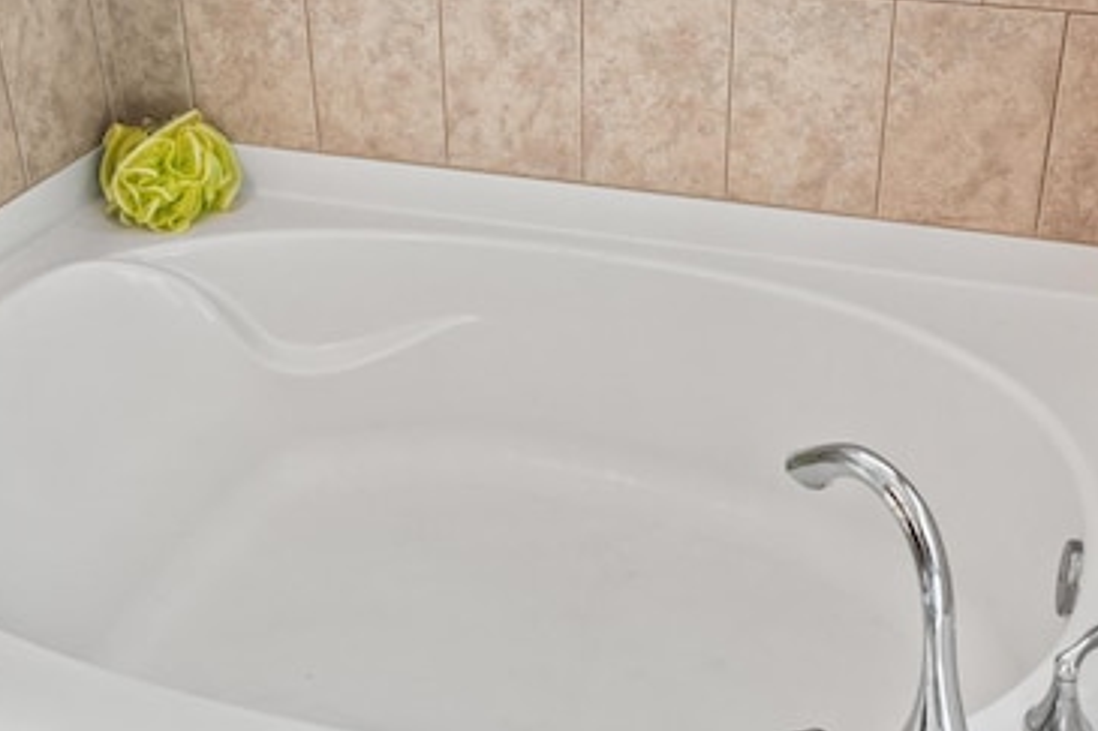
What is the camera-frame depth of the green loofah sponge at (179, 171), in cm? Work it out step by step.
Opposite edges: (98, 172), (243, 172)
Actual size parallel to the image plane ≈ 23.0 cm
Apparent size = 243 - 98 = 145 px
Focal length ≈ 1390 px
Distance from the camera = focal length × actual size / apparent size = 1390 × 23.0 / 145 = 220.5 cm
